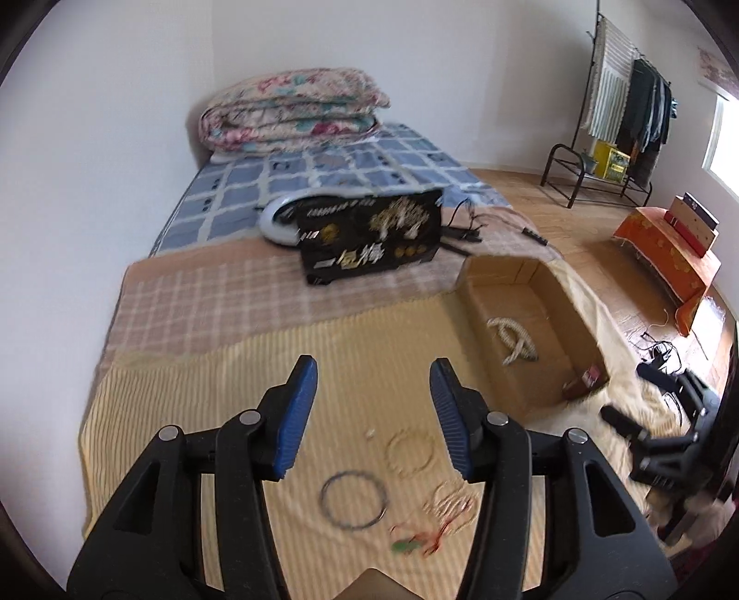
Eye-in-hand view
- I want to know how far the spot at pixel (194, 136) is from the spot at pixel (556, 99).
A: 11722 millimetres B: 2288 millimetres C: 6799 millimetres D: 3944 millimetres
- B: 2288 millimetres
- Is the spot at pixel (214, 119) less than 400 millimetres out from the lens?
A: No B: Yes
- A: No
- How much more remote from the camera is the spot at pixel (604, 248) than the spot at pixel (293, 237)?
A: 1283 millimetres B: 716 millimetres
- B: 716 millimetres
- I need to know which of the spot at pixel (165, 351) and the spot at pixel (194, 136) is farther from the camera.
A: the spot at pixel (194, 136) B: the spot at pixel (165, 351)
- A: the spot at pixel (194, 136)
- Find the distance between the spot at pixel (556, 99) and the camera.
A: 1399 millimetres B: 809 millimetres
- A: 1399 millimetres
